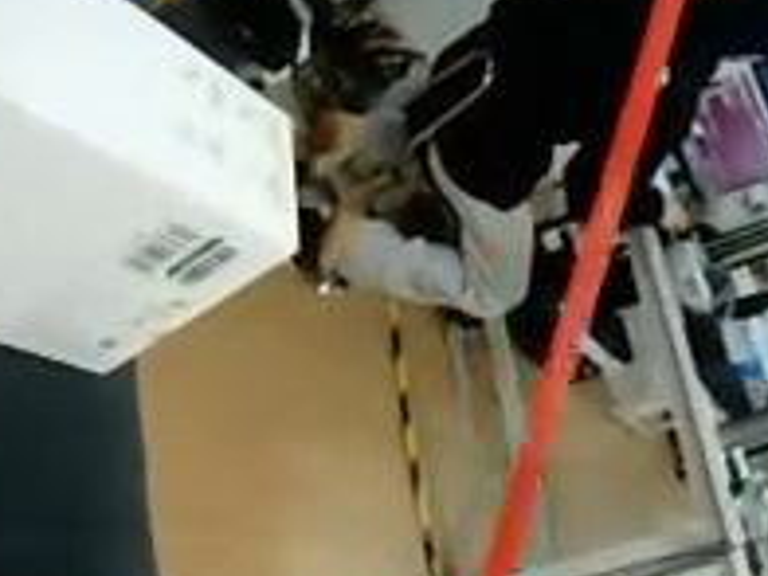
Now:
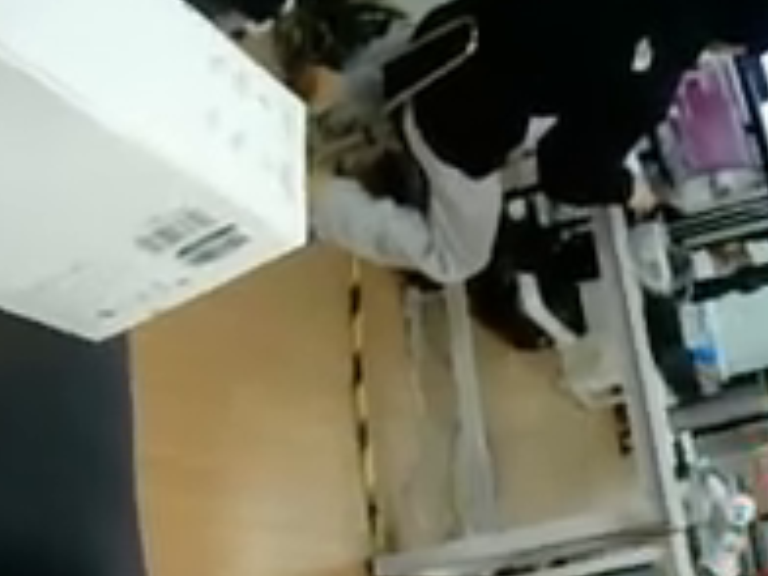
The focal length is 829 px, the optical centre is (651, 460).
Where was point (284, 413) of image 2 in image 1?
[332, 458]
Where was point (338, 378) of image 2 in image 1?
[386, 420]
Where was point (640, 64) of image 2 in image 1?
[659, 81]
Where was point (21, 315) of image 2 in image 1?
[19, 349]
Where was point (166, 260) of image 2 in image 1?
[157, 280]
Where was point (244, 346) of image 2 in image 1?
[287, 394]
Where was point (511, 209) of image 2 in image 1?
[545, 240]
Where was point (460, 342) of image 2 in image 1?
[504, 376]
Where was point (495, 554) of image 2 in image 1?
out of view
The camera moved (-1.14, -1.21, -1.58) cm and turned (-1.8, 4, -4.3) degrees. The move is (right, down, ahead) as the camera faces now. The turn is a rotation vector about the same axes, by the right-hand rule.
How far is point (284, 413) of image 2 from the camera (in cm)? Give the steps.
In image 1: (332, 458)
Lens distortion: too large to triangulate
Depth by eye ≈ 165.5 cm
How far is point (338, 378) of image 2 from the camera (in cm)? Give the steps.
In image 1: (386, 420)
Lens distortion: too large to triangulate
Depth by eye ≈ 191.1 cm
